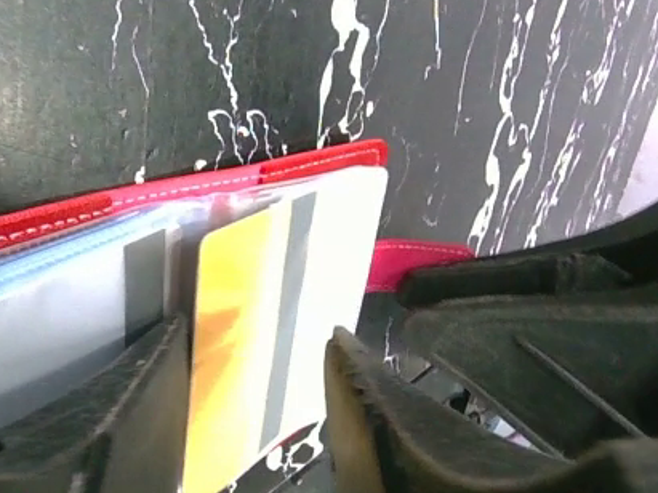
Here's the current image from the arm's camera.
Tell me: pixel column 152, row 56 or pixel column 34, row 300, which is nearer the camera?
a) pixel column 34, row 300
b) pixel column 152, row 56
a) pixel column 34, row 300
Please report the distance between the lens and pixel column 559, row 492.
a) 7.9 cm
b) 15.9 cm
c) 3.9 cm
d) 1.9 cm
c) 3.9 cm
How far off is pixel column 122, row 24 from whoever took this picture?
a) 8.0 cm
b) 11.4 cm
b) 11.4 cm
depth from camera for pixel column 258, row 229
a) 4.7 cm
b) 27.1 cm
c) 15.1 cm
d) 8.4 cm
c) 15.1 cm
Give the depth of pixel column 237, row 279 relative to the camera.
a) 15.1 cm
b) 30.3 cm
a) 15.1 cm
